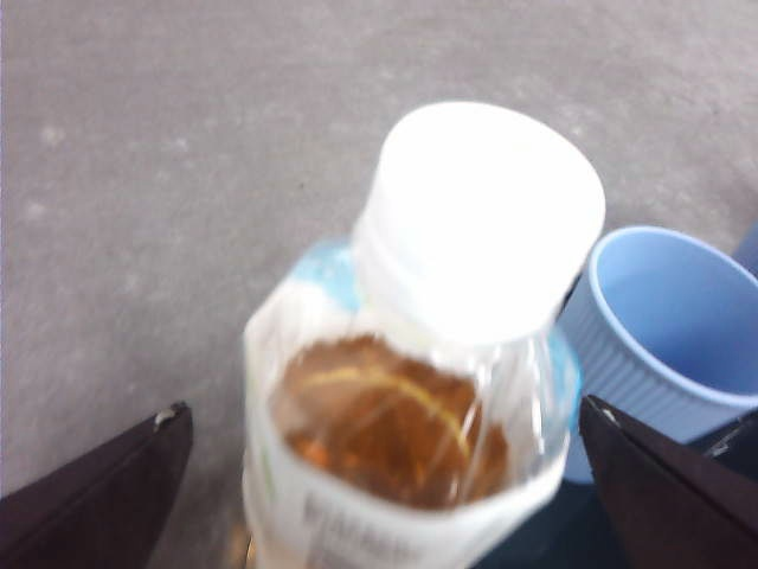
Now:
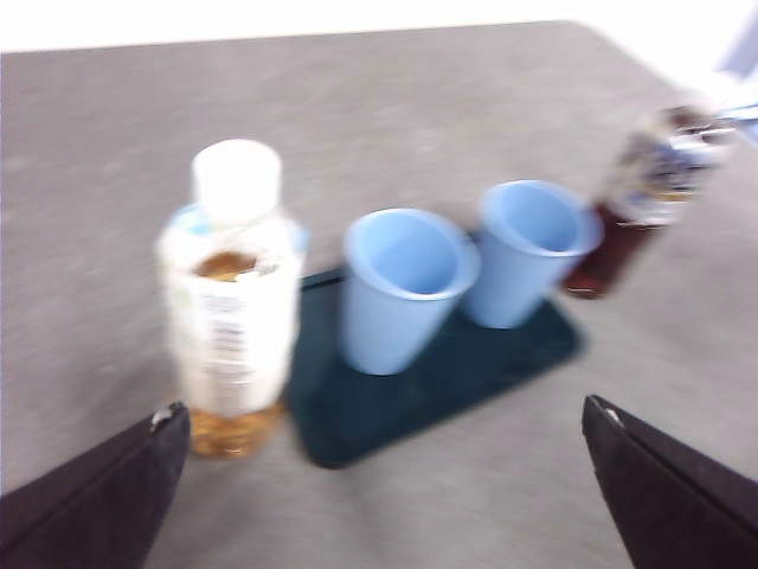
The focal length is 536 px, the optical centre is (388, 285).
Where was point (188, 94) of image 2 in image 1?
[274, 52]
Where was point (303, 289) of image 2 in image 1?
hidden
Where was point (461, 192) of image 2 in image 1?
[633, 191]
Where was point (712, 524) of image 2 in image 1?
on the gripper
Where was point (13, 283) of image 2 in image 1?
[40, 312]
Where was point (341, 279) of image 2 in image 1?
hidden
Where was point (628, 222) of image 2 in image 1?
out of view
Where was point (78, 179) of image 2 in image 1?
[135, 159]
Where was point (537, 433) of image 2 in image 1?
out of view
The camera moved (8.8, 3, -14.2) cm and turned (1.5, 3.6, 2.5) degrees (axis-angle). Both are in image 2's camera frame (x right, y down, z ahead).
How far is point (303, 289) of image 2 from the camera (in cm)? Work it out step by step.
In image 1: hidden, so can't triangulate
Depth by eye: about 45.5 cm
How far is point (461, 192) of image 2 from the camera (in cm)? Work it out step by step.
In image 1: (633, 191)
Lens distortion: small
Corrected for the turn = (633, 191) rotated by (-1.5, -3.6, -2.5) degrees = (589, 198)
Shift in x = 589 - 461 = 128 px
Pixels from centre = 589 - 388 = 201 px
Depth = (focal length * move right - pixels from centre * move ahead) / shift = (536 * 8.8 - 201 * (-14.2)) / 128 = (4716.8 - (-2854.2)) / 128 = 7571 / 128 = 59.1 cm
